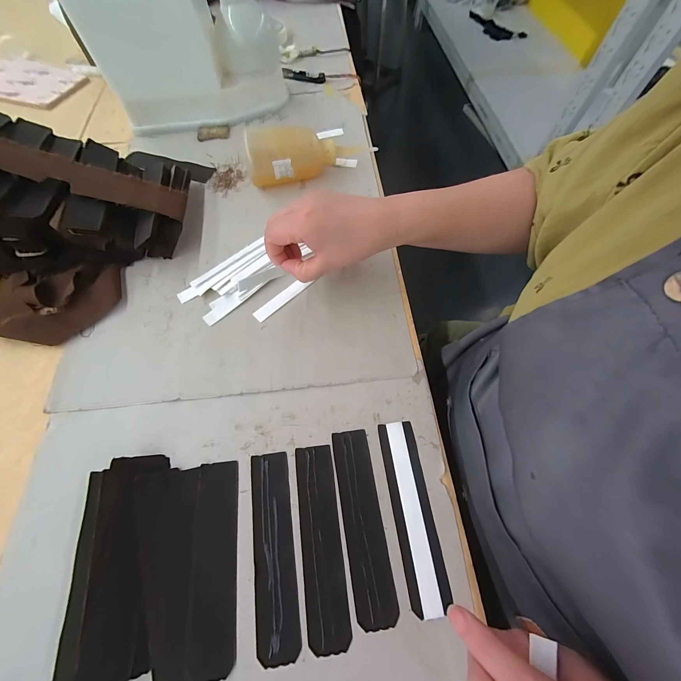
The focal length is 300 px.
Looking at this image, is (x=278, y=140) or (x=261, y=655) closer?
(x=261, y=655)

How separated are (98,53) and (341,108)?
1.093 feet

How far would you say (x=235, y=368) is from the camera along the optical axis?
0.305 meters

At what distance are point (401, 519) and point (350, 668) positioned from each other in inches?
3.95

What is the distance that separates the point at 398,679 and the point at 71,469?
12.31 inches

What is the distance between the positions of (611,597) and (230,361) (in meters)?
0.311

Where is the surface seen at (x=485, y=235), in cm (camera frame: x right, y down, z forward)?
(15.5, -11.2, 32.2)

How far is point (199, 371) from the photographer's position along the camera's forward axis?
11.92 inches

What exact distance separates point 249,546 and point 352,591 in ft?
0.290

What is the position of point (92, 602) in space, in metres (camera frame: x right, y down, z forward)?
(-0.179, 0.189, 0.217)

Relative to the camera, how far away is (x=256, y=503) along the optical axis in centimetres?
25.7

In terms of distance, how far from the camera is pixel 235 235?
15.39 inches

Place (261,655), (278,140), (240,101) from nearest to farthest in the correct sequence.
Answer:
1. (261,655)
2. (278,140)
3. (240,101)

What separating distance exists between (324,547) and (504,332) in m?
0.219

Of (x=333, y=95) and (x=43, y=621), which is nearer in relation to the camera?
(x=43, y=621)

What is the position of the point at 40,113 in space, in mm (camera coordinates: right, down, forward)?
(-495, -373, 496)

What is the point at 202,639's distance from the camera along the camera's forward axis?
219 mm

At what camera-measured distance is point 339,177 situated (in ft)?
1.419

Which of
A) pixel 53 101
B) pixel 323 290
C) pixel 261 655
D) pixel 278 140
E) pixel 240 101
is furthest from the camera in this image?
pixel 53 101

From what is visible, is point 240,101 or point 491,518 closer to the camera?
point 491,518

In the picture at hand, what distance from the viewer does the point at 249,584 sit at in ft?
0.761

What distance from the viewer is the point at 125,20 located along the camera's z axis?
0.364m

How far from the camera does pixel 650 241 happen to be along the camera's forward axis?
167 mm
